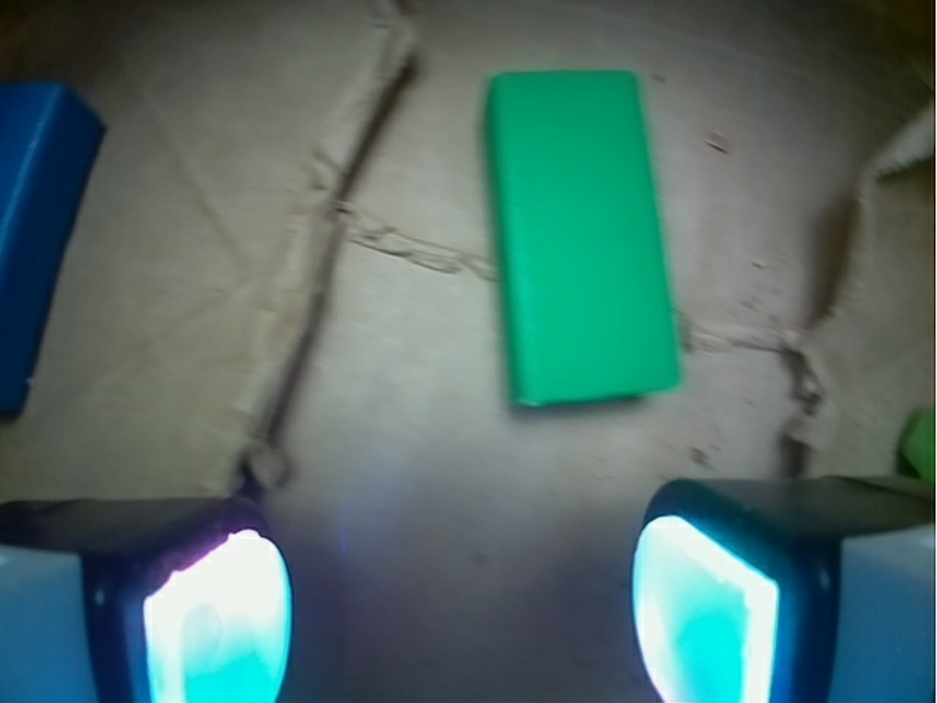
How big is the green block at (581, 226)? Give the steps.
Actual span ≈ 5.9 cm
Endpoints: (567, 72), (597, 399)
Span in the image = √((597 − 567)² + (399 − 72)²) = 328 px
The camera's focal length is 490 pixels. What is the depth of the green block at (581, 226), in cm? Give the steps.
Distance = focal length × actual span / span in the image = 490 × 5.9 / 328 = 8.8 cm
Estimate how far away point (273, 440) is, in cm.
9.0
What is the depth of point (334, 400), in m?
0.091
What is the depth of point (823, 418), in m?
0.096
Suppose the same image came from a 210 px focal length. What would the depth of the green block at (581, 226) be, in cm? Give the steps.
Distance = focal length × actual span / span in the image = 210 × 5.9 / 328 = 3.8 cm
